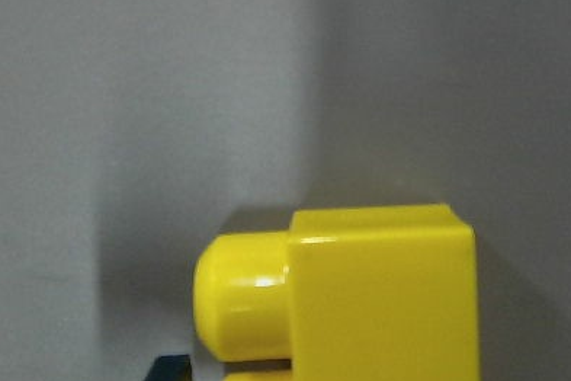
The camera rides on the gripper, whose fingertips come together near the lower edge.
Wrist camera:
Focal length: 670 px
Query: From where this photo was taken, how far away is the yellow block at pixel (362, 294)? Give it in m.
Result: About 0.135 m
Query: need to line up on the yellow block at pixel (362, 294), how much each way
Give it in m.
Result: Left: 0.010 m / up: 0.026 m
